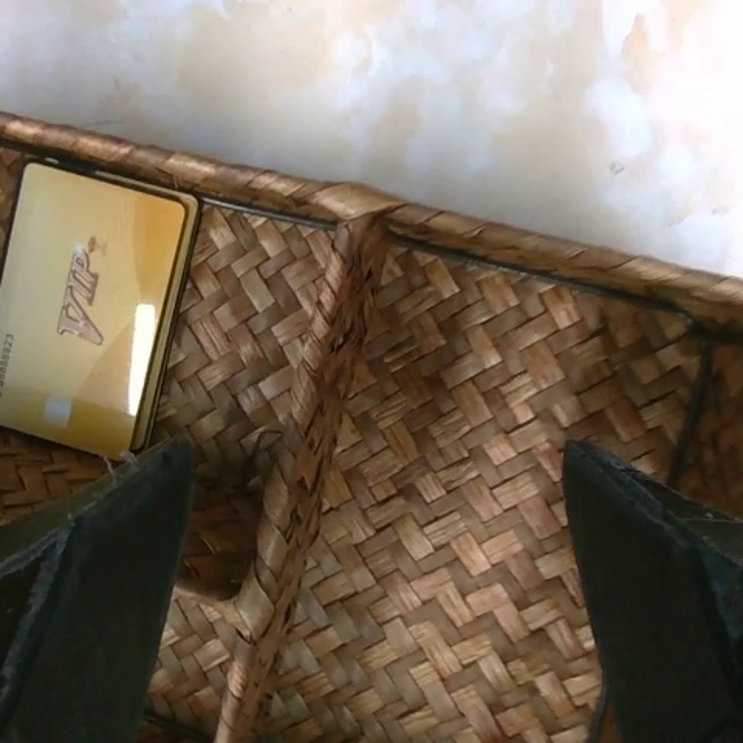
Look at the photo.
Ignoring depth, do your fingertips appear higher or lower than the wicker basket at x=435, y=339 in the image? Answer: Lower
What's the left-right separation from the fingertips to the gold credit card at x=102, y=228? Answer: Left by 8.8 cm
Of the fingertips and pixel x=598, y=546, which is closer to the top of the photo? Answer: The fingertips
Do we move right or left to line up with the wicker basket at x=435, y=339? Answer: Right
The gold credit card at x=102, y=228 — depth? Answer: 21.4 cm
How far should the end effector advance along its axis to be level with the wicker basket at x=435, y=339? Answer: 6.7 cm
